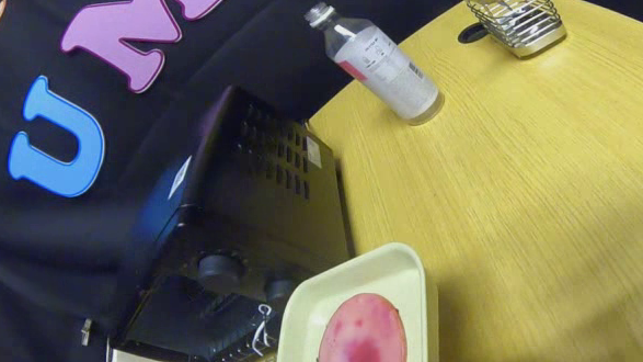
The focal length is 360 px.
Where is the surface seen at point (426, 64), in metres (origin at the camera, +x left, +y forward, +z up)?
(-0.139, 0.478, 0.196)

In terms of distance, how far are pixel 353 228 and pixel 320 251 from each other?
95 millimetres

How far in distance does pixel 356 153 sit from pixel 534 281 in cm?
30.7

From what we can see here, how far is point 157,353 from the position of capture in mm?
401

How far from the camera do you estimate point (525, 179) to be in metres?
0.253

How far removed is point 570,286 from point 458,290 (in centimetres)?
9.0

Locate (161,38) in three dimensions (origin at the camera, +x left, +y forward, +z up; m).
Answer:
(0.350, 0.630, 0.335)

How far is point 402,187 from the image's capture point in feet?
1.199

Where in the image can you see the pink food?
(362, 347)

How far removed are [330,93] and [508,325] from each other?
0.661 metres

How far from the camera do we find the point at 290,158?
376mm

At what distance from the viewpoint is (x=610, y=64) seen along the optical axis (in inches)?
9.38

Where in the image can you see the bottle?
(382, 64)

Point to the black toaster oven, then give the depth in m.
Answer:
(240,248), 0.264 m

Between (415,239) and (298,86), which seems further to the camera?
(298,86)

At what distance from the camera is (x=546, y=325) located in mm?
179

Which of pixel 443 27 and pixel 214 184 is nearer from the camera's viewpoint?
pixel 214 184

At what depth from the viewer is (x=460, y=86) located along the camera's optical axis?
388 millimetres

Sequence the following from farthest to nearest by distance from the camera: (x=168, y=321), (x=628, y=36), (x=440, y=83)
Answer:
(x=440, y=83), (x=168, y=321), (x=628, y=36)

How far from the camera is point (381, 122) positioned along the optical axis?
0.468 meters

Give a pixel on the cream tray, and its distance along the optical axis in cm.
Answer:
[328, 304], 23.5 cm
